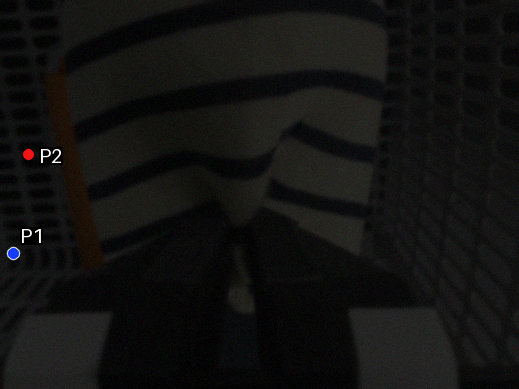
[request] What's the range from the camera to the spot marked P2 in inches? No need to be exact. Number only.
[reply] 13
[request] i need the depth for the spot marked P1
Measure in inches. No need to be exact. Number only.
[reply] 15
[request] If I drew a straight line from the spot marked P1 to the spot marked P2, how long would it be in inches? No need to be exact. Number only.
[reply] 3
